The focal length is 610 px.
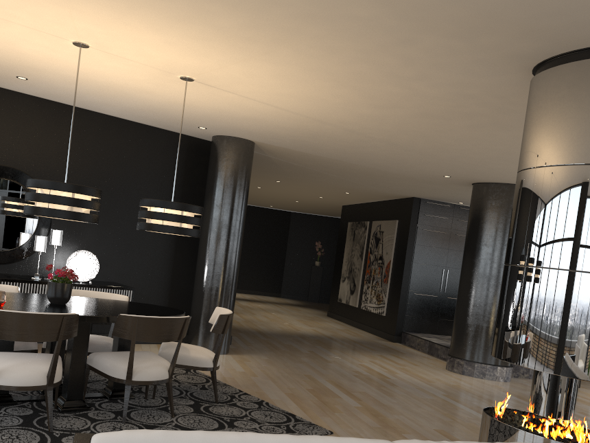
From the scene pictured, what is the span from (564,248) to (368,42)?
5.63 ft

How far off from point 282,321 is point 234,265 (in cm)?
495

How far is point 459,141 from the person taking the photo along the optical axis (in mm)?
6253

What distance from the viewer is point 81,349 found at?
4.45 meters

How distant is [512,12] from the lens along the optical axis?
10.5 feet

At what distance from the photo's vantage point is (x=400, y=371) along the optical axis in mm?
8065

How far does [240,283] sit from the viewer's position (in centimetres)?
1869

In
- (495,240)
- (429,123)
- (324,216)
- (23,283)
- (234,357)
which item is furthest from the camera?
(324,216)

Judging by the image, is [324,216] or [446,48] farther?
[324,216]

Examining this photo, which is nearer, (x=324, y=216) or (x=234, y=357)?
(x=234, y=357)

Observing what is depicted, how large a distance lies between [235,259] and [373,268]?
5354mm

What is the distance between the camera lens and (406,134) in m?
6.30

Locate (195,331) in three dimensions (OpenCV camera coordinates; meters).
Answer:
(-1.25, 1.39, 7.57)

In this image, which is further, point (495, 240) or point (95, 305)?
point (495, 240)

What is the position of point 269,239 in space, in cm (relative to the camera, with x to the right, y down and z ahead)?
(-80, 56, 1897)

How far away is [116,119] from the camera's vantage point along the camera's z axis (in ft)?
24.3

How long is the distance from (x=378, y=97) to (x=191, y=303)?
421cm

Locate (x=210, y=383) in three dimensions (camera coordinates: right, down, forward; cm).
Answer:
(-83, 159, 584)

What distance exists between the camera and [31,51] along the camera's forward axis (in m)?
5.11

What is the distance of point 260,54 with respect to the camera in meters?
4.40

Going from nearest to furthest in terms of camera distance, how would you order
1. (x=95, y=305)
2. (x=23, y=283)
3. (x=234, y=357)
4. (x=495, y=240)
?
(x=95, y=305) < (x=23, y=283) < (x=234, y=357) < (x=495, y=240)

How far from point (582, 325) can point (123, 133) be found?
577 centimetres

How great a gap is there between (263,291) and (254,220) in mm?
2220
